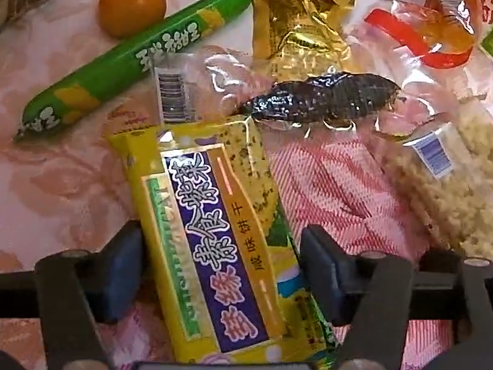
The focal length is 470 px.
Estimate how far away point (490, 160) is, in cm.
20.2
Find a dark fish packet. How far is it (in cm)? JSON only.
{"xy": [323, 95], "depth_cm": 21.0}
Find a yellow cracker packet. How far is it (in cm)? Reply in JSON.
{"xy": [221, 239], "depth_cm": 14.5}
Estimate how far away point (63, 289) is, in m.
0.082
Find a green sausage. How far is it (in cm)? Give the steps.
Pixel: (131, 59)
Edge pixels: (119, 43), (141, 78)
Size in pixels = √((141 - 119)² + (78 - 43)²) = 41 px
Physical size ≈ 1.8 cm
Depth = focal length · physical size / size in pixels = 470 · 1.8 / 41 = 20.6 cm
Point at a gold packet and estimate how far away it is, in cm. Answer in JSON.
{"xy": [301, 20], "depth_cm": 24.2}
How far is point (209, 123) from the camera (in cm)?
16.9
